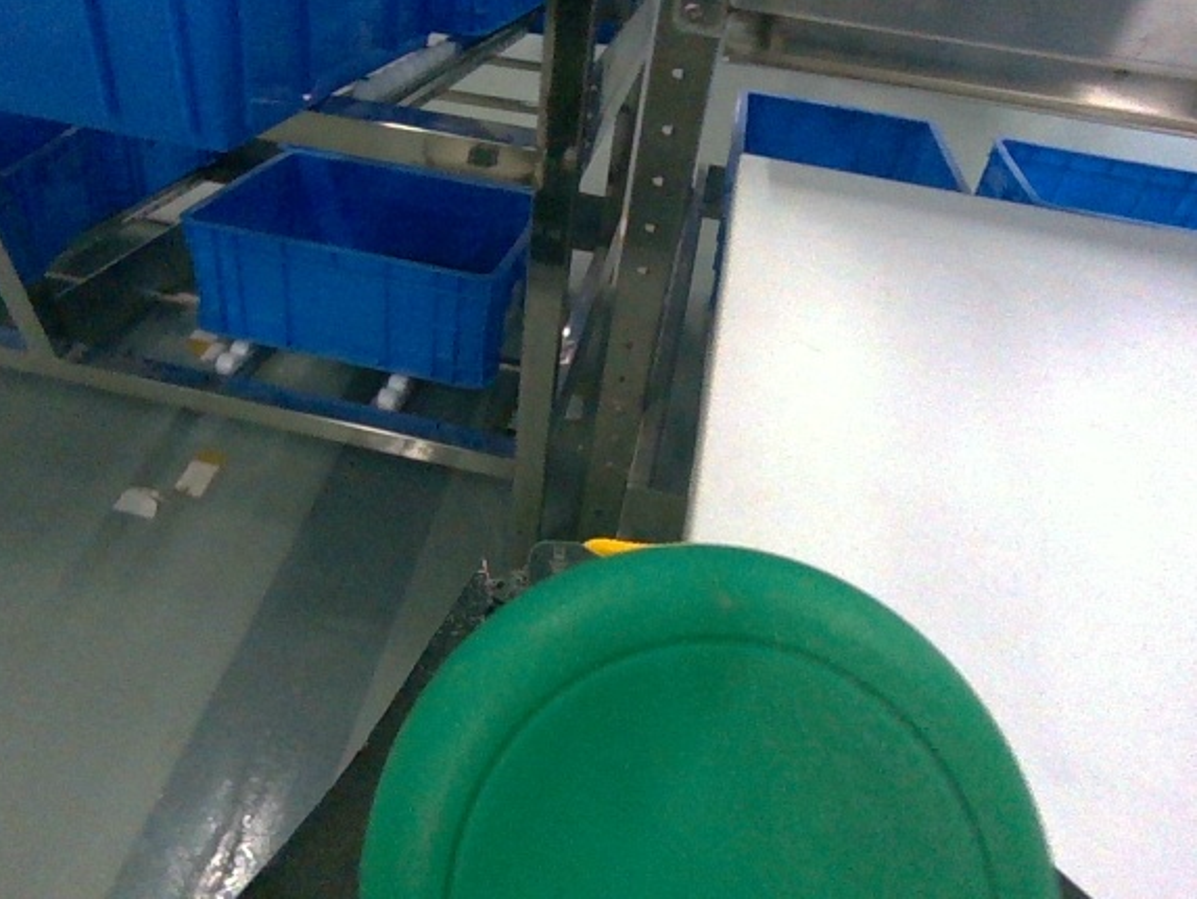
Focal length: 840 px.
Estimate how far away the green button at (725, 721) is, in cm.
7.5
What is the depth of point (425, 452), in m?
1.090
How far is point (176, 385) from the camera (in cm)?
108.6
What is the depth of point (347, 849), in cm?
7.2
